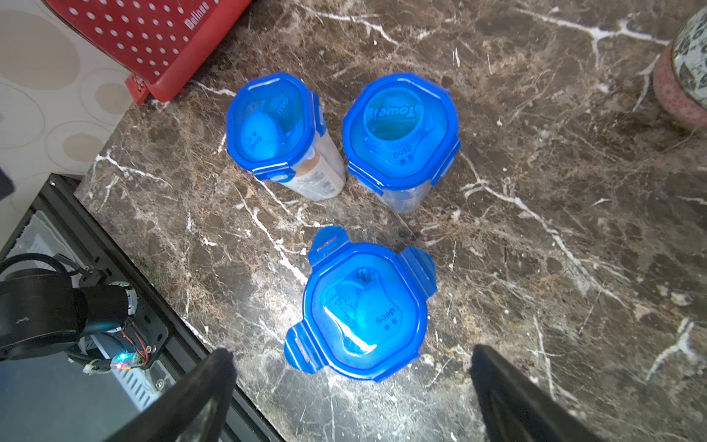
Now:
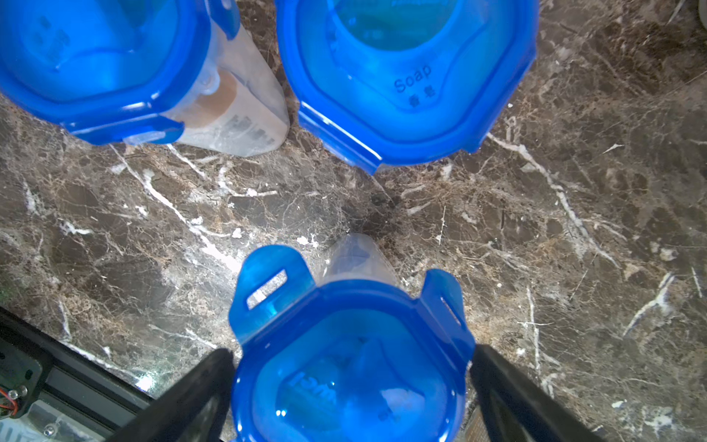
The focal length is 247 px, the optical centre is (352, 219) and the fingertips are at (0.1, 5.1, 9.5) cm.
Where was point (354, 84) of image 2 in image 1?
[373, 154]
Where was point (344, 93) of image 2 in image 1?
[369, 158]
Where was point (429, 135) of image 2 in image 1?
[407, 175]
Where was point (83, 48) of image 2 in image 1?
[265, 142]
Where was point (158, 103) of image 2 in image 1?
[290, 162]
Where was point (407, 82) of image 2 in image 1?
[399, 153]
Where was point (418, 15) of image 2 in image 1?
[403, 125]
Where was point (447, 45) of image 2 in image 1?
[416, 136]
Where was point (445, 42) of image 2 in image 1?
[415, 135]
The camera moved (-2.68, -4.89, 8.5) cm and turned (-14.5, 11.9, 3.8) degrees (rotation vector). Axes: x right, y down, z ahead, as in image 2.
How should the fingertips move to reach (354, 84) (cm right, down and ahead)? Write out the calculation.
In image 1: (373, 154)
Lens distortion: small
Corrected for the turn = (373, 154) rotated by (14.5, -11.9, -3.8) degrees = (314, 80)
Shift in x = 314 - 354 = -40 px
Pixels from centre = 314 - 352 = -38 px
Depth = (focal length × move right - pixels from centre × move ahead) / shift = (247 × (-2.68) - (-38) × 8.5) / (-40) = (-661.96 - (-323)) / (-40) = -338.96 / (-40) = 8.5 cm
Right of the camera ≈ 0.1 cm
Down from the camera ≈ -4.3 cm
From the fingertips = (right, down, depth) - fingertips = (0.1, -4.3, 8.5) - (0.1, 5.1, 9.5) = (0.0, -9.4, -1.0) cm
Is that point where the fingertips would close? no
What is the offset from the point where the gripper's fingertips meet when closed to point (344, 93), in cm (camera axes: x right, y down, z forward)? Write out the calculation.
In image 1: (369, 158)
Lens distortion: small
Corrected for the turn = (369, 158) rotated by (14.5, -11.9, -3.8) degrees = (309, 85)
Shift in x = 309 - 344 = -35 px
Pixels from centre = 309 - 352 = -43 px
Depth = (focal length × move right - pixels from centre × move ahead) / shift = (247 × (-2.68) - (-43) × 8.5) / (-35) = (-661.96 - (-365.5)) / (-35) = -296.46 / (-35) = 8.5 cm
Right of the camera ≈ -0.3 cm
Down from the camera ≈ -4.0 cm
From the fingertips = (right, down, depth) - fingertips = (-0.3, -4.0, 8.5) - (0.1, 5.1, 9.5) = (-0.4, -9.1, -1.0) cm
Is that point where the fingertips would close? no
